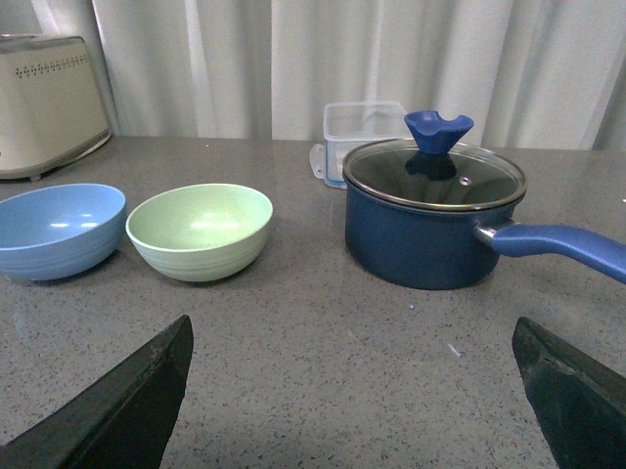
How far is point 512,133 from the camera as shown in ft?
2.37

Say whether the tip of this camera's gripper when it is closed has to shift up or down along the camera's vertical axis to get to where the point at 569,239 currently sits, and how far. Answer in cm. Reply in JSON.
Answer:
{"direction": "up", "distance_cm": 2.2}

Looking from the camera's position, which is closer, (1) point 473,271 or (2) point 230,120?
(1) point 473,271

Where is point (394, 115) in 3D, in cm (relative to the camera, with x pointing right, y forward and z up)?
(14.6, 69.7, 22.2)

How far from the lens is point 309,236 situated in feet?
1.43

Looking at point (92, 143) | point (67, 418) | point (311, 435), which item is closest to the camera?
point (67, 418)

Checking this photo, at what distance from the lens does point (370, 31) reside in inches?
25.20

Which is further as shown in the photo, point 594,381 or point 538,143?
point 538,143

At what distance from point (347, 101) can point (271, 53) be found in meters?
0.16

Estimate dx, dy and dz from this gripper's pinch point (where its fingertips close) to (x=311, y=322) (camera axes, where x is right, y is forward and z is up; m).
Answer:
(-0.009, 0.218, -0.046)

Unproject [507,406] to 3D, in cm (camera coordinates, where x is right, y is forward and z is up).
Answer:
(12.6, 25.1, -10.9)

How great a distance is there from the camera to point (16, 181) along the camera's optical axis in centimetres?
58.0

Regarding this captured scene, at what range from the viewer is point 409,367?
279 millimetres

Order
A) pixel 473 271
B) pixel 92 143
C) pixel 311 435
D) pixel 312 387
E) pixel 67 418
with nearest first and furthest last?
pixel 67 418, pixel 311 435, pixel 312 387, pixel 473 271, pixel 92 143

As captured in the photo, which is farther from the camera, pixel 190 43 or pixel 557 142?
pixel 557 142

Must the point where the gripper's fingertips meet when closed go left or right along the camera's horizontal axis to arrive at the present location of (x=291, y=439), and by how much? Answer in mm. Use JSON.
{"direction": "left", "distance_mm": 21}

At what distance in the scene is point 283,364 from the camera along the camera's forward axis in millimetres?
282

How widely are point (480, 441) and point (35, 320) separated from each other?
13.73 inches

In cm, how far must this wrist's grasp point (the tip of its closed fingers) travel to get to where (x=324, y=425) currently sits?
16.8

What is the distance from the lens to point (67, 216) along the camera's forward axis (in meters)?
0.42

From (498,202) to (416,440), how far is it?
0.625 feet

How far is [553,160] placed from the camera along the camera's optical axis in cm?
65.1

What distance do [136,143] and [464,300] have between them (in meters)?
0.65

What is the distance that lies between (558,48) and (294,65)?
0.43 metres

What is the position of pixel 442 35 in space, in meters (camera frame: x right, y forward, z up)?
(0.216, 0.645, 0.341)

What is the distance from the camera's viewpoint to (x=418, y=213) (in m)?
0.31

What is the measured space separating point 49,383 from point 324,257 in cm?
24.9
